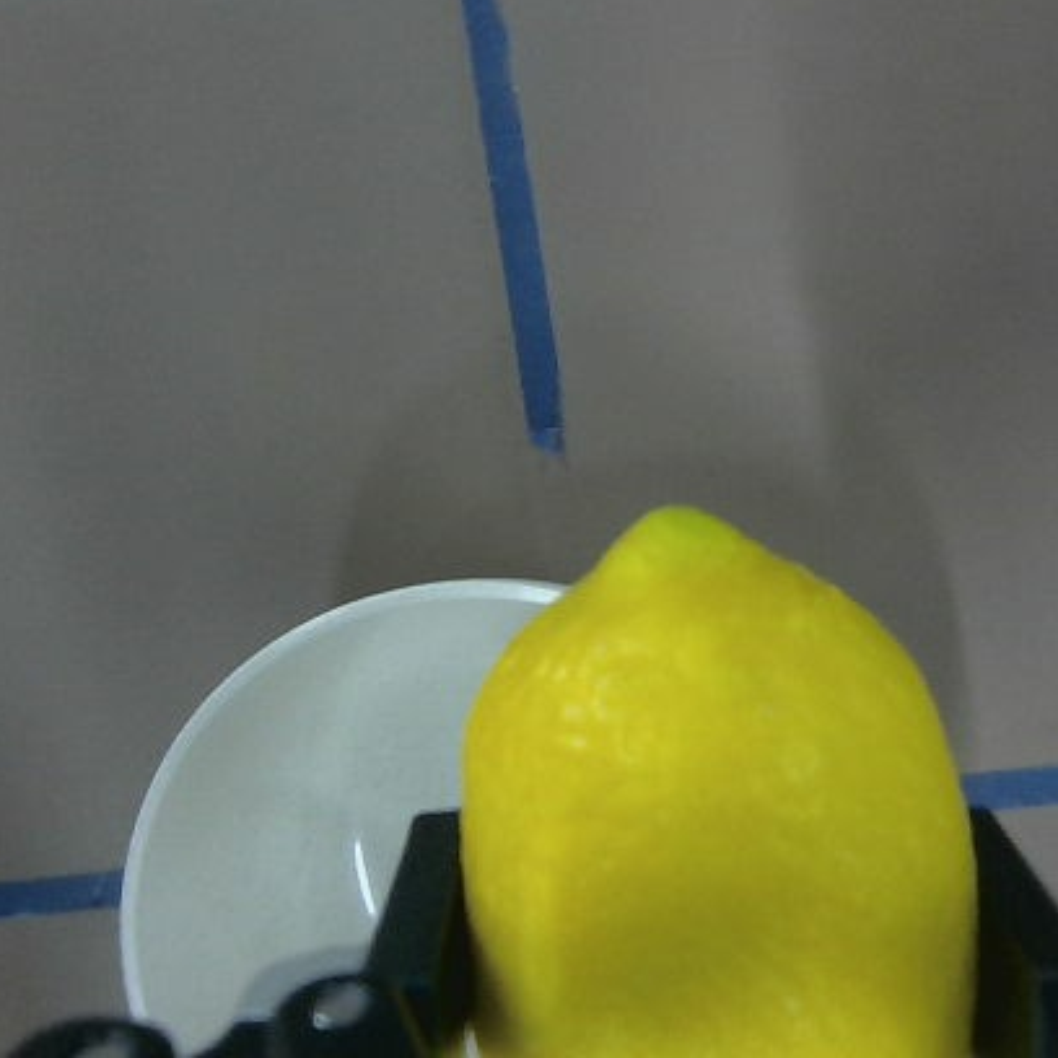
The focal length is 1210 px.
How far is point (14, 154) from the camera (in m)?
0.289
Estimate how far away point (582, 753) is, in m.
0.130
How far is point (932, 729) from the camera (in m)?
0.142
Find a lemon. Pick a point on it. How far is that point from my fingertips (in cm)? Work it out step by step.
Where the fingertips would meet: pixel (700, 869), depth ≈ 16.0 cm
Lemon: pixel (719, 862), depth ≈ 12.3 cm
Forward = object depth − fingertip depth = 12.3 − 16.0 = -3.7 cm
Right of the fingertips ≈ -0.1 cm
Down from the fingertips ≈ -1.4 cm
Total distance = √(forward² + right² + down²) = √((-3.7)² + (-0.1)² + (-1.4)²) = 4.0 cm
